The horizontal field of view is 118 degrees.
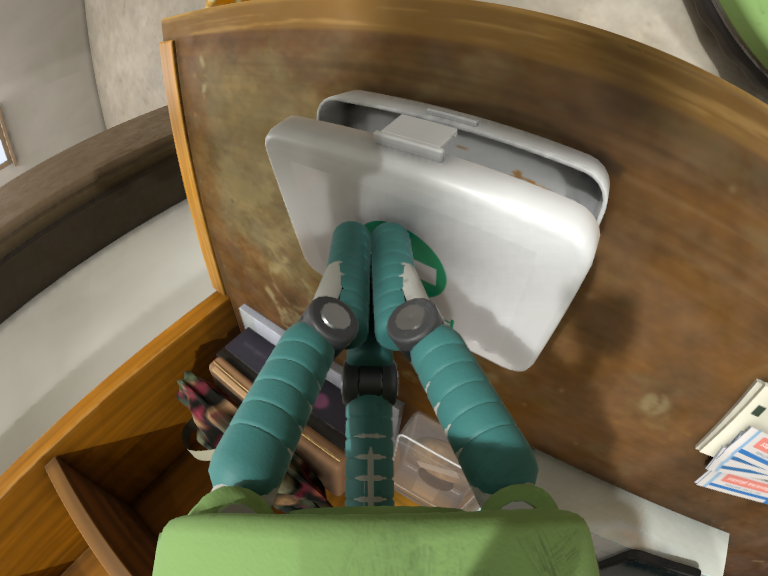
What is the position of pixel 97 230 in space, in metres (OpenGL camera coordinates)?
(-0.778, 0.156, -0.800)

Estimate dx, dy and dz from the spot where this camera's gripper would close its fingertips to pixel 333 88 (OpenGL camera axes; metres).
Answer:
(-0.022, 0.096, -0.047)

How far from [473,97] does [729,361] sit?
0.586 feet

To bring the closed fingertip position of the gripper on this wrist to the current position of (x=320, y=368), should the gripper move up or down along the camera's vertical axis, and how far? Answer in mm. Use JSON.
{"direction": "down", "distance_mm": 27}

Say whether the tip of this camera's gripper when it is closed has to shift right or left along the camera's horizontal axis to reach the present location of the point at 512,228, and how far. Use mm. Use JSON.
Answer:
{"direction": "right", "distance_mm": 42}

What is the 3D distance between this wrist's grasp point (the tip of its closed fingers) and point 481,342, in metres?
0.067

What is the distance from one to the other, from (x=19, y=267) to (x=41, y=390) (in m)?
0.359

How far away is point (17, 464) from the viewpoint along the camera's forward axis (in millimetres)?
211

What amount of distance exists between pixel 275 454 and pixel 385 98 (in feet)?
0.491

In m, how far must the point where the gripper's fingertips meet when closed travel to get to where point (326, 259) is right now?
0.065

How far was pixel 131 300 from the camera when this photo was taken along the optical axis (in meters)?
0.707

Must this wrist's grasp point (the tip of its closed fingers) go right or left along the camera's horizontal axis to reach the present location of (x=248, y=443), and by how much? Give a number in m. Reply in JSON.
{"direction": "left", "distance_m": 0.019}

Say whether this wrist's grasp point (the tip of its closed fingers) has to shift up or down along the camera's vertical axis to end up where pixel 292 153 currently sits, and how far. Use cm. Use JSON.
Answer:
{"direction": "up", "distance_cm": 4.4}

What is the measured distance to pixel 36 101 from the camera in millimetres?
1641

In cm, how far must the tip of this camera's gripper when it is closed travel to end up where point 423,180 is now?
3.5

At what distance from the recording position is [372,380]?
0.105 metres

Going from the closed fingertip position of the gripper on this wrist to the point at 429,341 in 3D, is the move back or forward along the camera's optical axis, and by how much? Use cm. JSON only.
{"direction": "back", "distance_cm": 4.5}

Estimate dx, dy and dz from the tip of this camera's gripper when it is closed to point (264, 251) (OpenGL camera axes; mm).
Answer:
(-96, 22, -175)

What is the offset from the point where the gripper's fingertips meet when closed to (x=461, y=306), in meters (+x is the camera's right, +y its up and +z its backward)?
(0.036, -0.017, -0.020)

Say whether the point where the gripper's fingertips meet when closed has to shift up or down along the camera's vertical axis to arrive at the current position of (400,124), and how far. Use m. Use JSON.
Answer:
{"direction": "up", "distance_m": 0.047}
